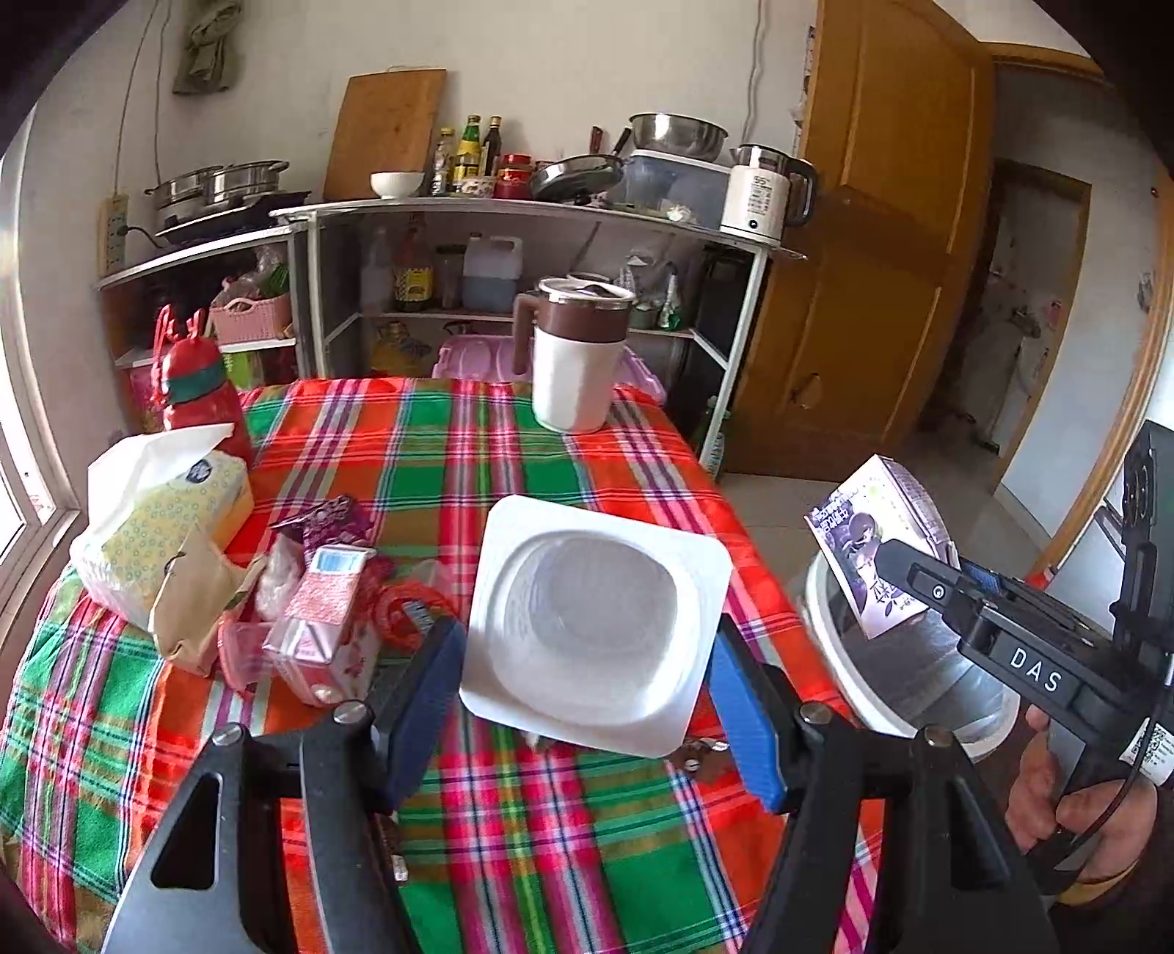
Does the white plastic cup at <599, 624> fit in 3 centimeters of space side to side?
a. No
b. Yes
a
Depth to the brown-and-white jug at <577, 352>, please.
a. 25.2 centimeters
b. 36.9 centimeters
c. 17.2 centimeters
b
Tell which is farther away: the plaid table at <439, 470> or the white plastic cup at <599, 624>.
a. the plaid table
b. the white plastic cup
a
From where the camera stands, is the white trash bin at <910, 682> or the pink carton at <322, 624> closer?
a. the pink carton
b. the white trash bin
a
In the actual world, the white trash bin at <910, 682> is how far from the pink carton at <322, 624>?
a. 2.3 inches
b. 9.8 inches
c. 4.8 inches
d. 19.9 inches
d
